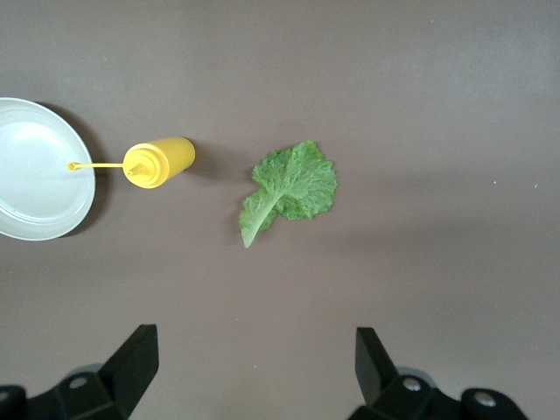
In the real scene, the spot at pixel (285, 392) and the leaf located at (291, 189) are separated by 37.5 cm, point to point.
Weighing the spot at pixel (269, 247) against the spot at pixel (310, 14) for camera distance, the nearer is the spot at pixel (310, 14).
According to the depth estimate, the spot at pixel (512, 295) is 56.0 cm from the camera.
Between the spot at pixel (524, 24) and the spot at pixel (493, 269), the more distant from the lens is the spot at pixel (493, 269).
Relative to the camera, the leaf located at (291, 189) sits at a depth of 48.6 cm.
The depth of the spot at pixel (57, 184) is 48.9 cm.
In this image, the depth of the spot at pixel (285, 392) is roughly 60.4 cm.
